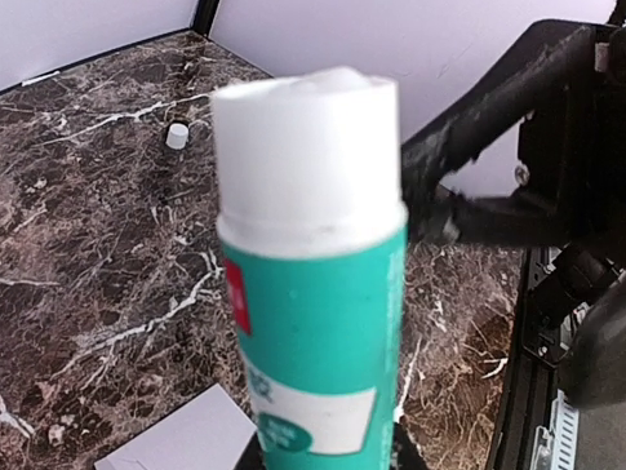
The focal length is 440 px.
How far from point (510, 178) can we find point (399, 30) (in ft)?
1.023

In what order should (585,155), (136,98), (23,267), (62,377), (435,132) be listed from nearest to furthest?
1. (435,132)
2. (585,155)
3. (62,377)
4. (23,267)
5. (136,98)

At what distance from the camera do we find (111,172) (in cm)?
44.8

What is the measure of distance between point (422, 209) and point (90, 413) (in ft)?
0.996

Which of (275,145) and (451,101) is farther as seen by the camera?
(451,101)

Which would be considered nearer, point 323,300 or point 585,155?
point 323,300

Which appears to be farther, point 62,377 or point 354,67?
point 354,67

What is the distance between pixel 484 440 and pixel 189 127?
0.508 meters

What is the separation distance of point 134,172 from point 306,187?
1.535 ft

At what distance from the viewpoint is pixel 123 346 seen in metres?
0.333

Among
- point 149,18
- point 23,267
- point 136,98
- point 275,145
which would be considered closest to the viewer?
point 275,145

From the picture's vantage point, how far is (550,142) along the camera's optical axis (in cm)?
11.1

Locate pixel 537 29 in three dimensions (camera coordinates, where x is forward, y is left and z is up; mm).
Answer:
(101, -62, 56)

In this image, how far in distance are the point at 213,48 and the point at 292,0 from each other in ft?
0.543

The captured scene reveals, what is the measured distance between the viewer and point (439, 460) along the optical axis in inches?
14.47

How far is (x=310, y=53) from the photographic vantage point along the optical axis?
757 mm

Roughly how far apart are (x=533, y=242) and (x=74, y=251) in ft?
1.245

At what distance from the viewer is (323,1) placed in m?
0.693

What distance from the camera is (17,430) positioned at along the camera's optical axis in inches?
9.88

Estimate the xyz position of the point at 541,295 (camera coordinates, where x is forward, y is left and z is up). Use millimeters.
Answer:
(545, -309, -85)

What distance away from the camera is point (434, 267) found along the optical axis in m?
0.549

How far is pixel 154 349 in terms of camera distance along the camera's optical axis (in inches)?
13.53

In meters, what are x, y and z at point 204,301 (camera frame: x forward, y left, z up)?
(0.393, 0.098, -0.061)
